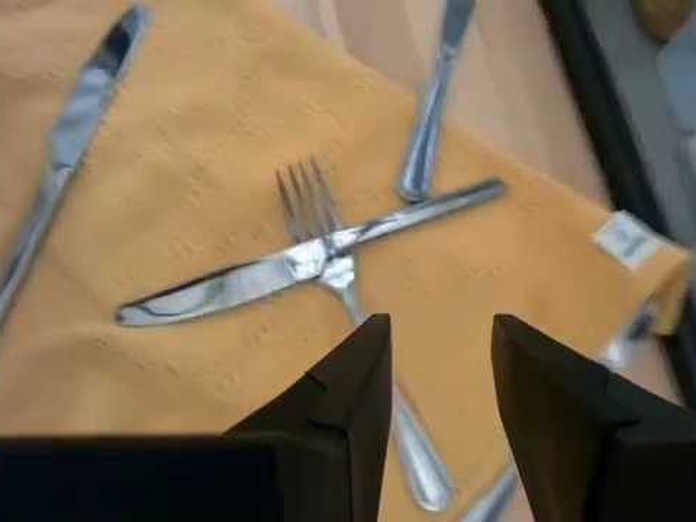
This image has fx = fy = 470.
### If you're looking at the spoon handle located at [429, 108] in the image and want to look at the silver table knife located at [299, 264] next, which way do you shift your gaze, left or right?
Left

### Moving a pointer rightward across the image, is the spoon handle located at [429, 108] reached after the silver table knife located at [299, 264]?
Yes

